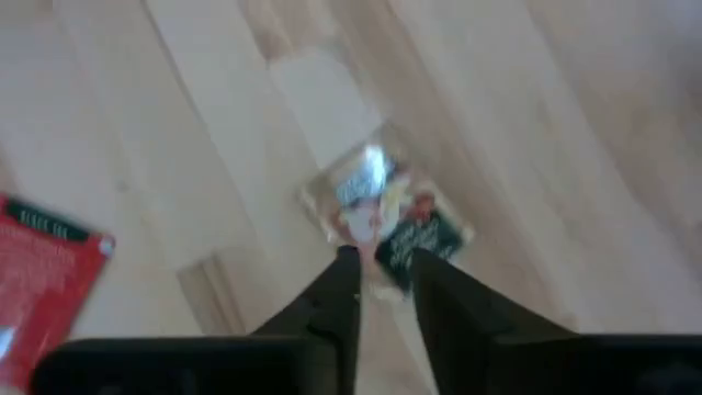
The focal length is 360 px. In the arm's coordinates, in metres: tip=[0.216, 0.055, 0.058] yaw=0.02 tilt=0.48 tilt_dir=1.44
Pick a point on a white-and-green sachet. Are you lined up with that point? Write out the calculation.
White-and-green sachet: at (386, 219)
Going straight down, the gripper lands at: (362, 251)
Offset right in the image ≈ 0.011 m
Offset up in the image ≈ 0.016 m
Image right, in the arm's axes = (cos(yaw), sin(yaw)) = (cos(0.02), sin(0.02)) = (1.000, 0.020)
Image up, in the arm's axes = (-sin(yaw), cos(yaw)) = (-0.020, 1.000)
Move = offset right × image right + offset up × image up = 0.011 × (1.000, 0.020) + 0.016 × (-0.020, 1.000) = (0.011, 0.016) m
Goal = tip + move = (0.216, 0.055) + (0.011, 0.016) = (0.227, 0.071) m
Length of the move = √(0.011² + 0.016²) = 0.019 m
Lined up (within 0.02 m)? 0.019 < 0.02, so yes
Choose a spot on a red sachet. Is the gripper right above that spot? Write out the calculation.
Red sachet: at (44, 273)
Going straight down, the gripper lands at: (362, 251)
Offset right in the image ≈ -0.151 m
Offset up in the image ≈ -0.011 m
Image right, in the arm's axes = (cos(yaw), sin(yaw)) = (cos(0.02), sin(0.02)) = (1.000, 0.020)
Image up, in the arm's axes = (-sin(yaw), cos(yaw)) = (-0.020, 1.000)
Move = offset right × image right + offset up × image up = -0.151 × (1.000, 0.020) + (-0.011) × (-0.020, 1.000) = (-0.151, -0.014) m
Goal = tip + move = (0.216, 0.055) + (-0.151, -0.014) = (0.065, 0.041) m
Length of the move = √((-0.151)² + (-0.014)²) = 0.152 m
Lined up (within 0.02 m)? 0.152 ≥ 0.02, so no
